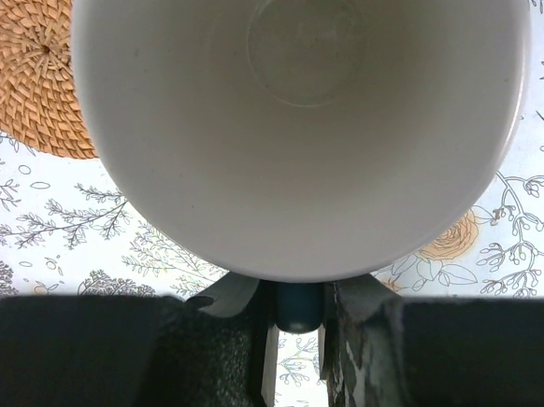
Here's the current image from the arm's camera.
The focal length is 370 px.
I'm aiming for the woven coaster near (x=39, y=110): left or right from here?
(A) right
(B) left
(B)
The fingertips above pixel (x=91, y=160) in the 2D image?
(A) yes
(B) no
(B)
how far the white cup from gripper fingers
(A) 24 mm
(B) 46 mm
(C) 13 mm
(B)
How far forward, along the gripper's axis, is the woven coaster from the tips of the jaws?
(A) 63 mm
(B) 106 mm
(A)
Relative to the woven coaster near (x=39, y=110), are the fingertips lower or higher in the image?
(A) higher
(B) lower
(B)
